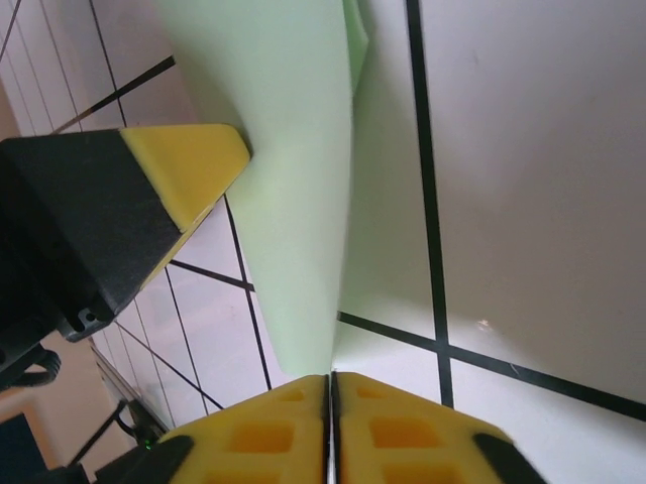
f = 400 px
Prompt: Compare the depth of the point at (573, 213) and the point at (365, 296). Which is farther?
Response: My answer is the point at (365, 296).

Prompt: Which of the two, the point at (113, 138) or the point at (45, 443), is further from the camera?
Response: It would be the point at (45, 443).

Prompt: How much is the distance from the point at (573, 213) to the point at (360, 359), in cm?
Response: That's roughly 8.4 centimeters.

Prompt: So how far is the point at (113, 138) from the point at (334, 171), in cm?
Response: About 6.6 centimeters apart.

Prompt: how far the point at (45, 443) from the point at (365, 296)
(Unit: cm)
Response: About 73.2 centimeters, straight-line.

